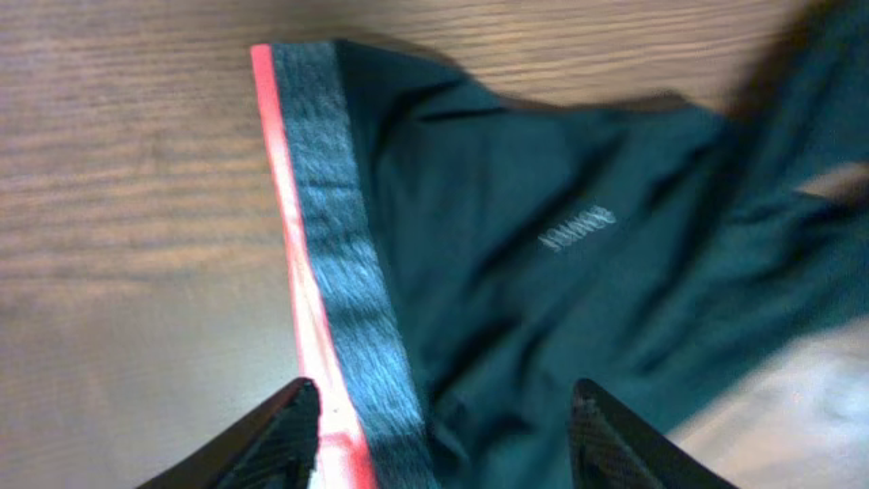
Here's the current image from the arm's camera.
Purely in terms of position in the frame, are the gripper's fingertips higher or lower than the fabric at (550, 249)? Lower
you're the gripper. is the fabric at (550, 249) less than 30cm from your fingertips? Yes
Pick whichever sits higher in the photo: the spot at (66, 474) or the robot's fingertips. The robot's fingertips
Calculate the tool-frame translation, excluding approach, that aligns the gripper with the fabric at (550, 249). Right: 7.5cm and down: 5.8cm
